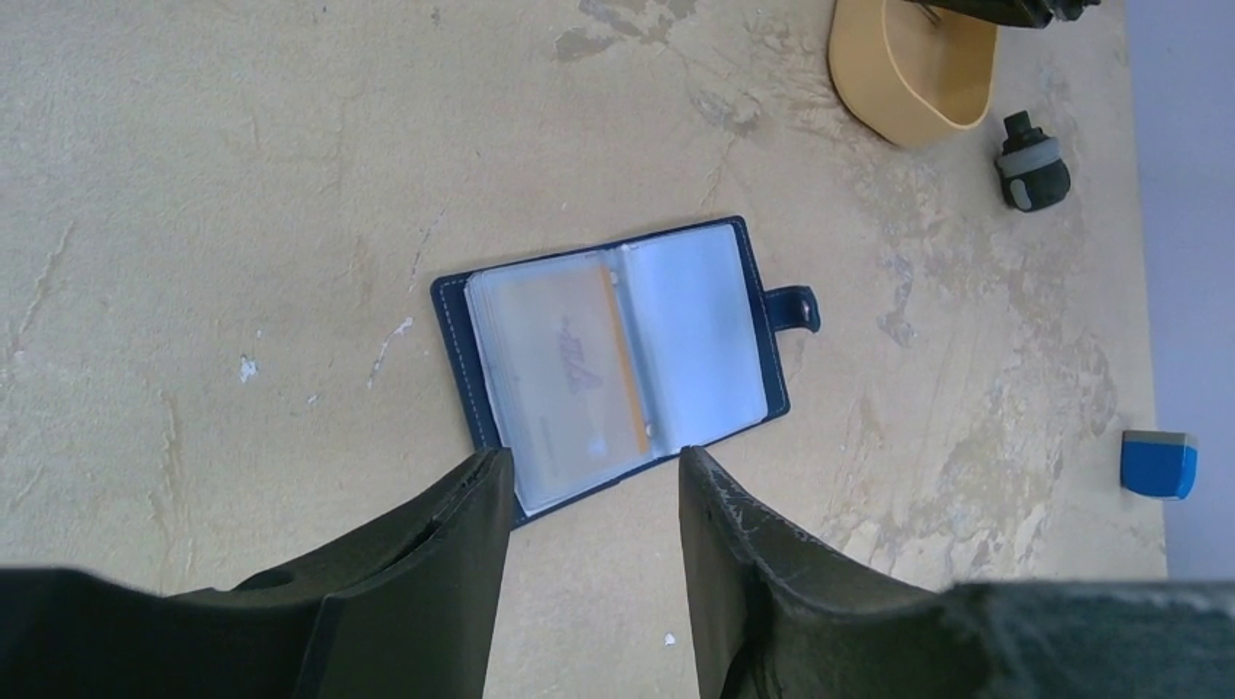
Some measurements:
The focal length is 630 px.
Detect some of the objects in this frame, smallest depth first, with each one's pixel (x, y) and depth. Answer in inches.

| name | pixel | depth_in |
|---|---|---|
| beige oval container | [916, 79] | 15.9 |
| black plastic object | [1031, 169] | 16.7 |
| blue box | [1152, 465] | 19.5 |

